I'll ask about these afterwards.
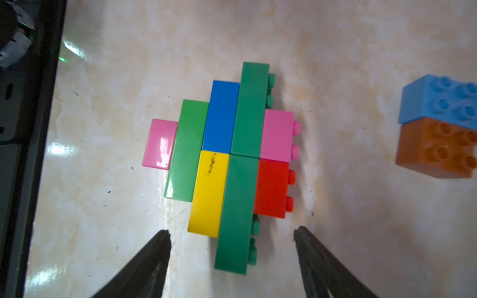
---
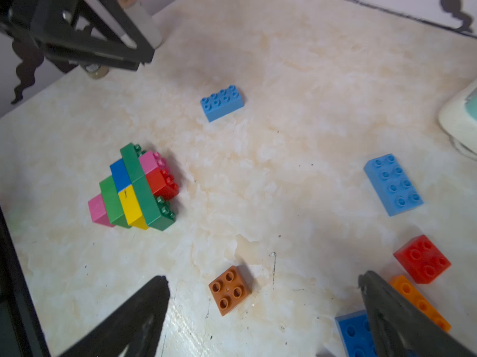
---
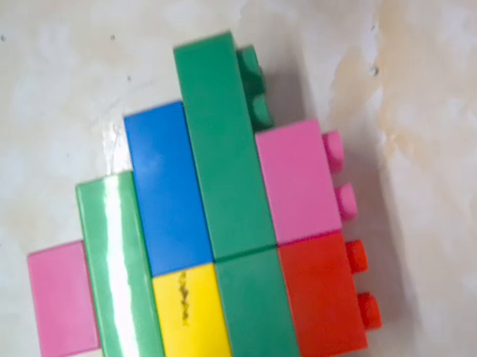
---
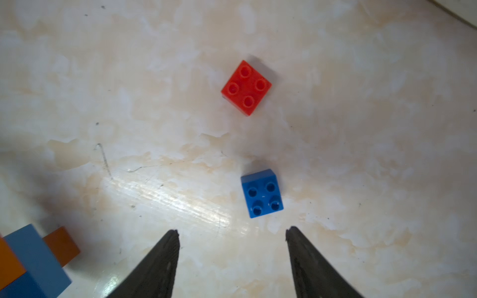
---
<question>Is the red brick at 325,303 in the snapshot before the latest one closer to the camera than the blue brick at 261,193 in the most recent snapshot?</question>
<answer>yep</answer>
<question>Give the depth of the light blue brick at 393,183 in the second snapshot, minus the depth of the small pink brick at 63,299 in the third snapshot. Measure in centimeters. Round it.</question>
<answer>10 cm</answer>
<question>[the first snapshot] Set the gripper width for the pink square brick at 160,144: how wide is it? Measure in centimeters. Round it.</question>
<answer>2 cm</answer>
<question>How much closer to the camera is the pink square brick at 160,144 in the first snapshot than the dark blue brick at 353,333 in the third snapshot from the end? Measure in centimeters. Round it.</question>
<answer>7 cm</answer>
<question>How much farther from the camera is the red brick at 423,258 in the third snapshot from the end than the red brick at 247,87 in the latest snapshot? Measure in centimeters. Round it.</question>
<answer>5 cm</answer>
